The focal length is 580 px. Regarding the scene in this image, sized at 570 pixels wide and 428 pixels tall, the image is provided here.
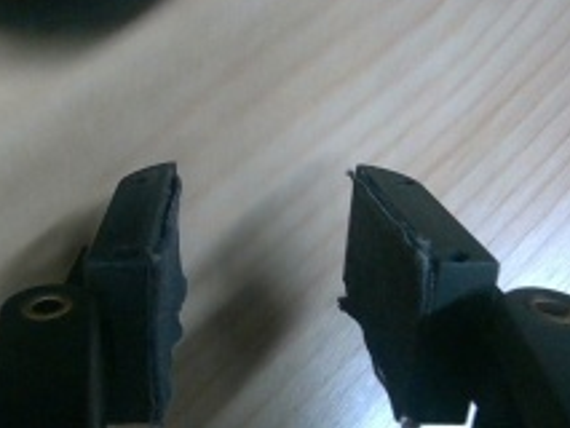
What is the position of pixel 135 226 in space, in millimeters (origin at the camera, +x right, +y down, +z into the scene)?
(-21, 2, 80)

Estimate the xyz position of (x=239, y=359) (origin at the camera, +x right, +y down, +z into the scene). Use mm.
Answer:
(-10, 30, 122)

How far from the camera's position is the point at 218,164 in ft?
0.441

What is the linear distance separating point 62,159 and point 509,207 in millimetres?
105

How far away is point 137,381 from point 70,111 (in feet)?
0.258

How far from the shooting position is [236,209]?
132 mm

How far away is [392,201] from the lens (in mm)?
90

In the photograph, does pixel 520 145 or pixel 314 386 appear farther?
pixel 520 145

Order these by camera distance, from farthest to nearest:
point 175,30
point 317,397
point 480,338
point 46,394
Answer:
1. point 175,30
2. point 317,397
3. point 480,338
4. point 46,394

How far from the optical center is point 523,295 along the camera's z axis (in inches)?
2.99

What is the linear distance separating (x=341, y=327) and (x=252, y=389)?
23 millimetres

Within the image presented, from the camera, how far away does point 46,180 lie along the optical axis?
126 mm

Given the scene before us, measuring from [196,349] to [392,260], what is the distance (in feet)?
0.176

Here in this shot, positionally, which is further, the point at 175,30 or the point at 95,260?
the point at 175,30

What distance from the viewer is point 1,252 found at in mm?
119

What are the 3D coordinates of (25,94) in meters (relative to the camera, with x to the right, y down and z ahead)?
(-0.062, -0.028, 0.131)

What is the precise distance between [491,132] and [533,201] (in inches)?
0.77

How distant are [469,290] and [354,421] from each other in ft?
0.189

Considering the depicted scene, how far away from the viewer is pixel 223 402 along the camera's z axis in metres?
0.119

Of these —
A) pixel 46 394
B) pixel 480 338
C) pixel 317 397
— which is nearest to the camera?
pixel 46 394

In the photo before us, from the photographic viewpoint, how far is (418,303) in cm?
7.8

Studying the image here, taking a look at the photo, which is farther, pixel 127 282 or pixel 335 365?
pixel 335 365

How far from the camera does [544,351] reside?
66 millimetres
